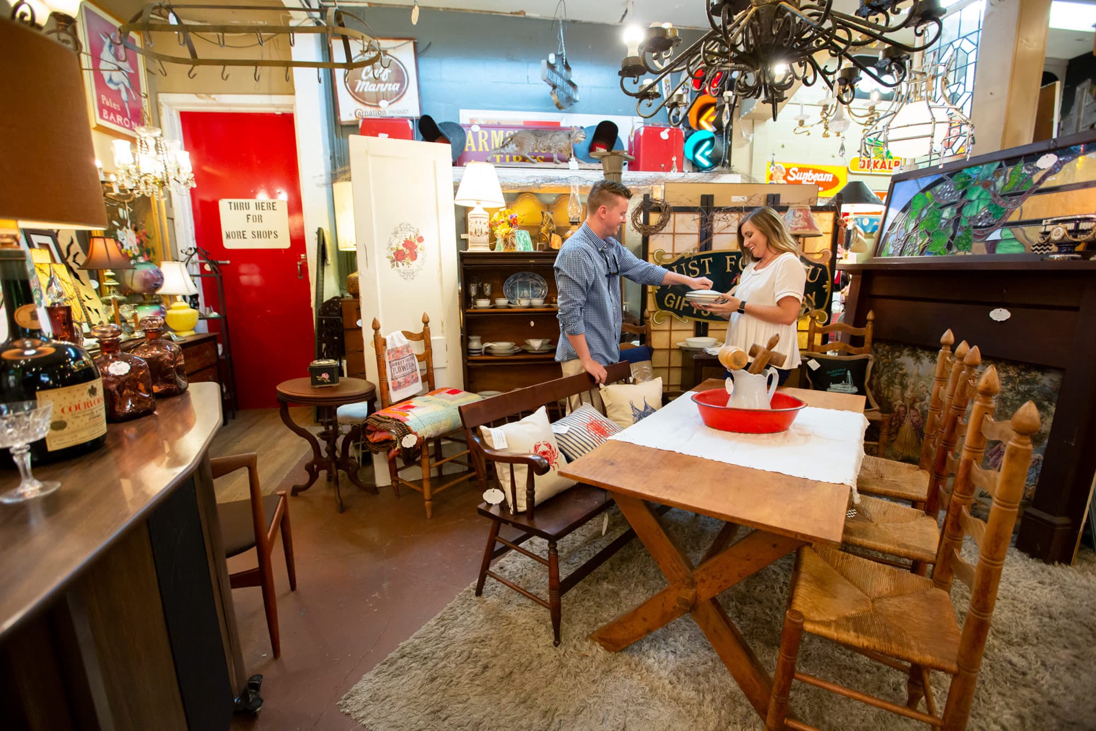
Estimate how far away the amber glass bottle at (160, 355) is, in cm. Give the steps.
Edges: (140, 318), (182, 392)
Real size ≈ 26.1 cm
Apparent size = sqrt((182 - 140)^2 + (392 - 318)^2) = 85 px
Focal length ≈ 510 px
Distance = focal length * real size / apparent size = 510 * 26.1 / 85 = 156.6 cm
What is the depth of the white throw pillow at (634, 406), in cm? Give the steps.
Edges: (600, 396), (662, 387)
Real size ≈ 32.2 cm
Apparent size = sqrt((662 - 600)^2 + (396 - 387)^2) = 63 px
Distance = focal length * real size / apparent size = 510 * 32.2 / 63 = 260.7 cm
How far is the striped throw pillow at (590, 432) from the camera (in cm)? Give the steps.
Edges: (565, 459), (618, 425)
Real size ≈ 28.9 cm
Apparent size = sqrt((618 - 565)^2 + (459 - 425)^2) = 63 px
Distance = focal length * real size / apparent size = 510 * 28.9 / 63 = 234.0 cm
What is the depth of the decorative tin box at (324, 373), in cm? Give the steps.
Edges: (308, 369), (340, 369)
Real size ≈ 20.0 cm
Apparent size = 340 - 308 = 32 px
Distance = focal length * real size / apparent size = 510 * 20.0 / 32 = 318.8 cm
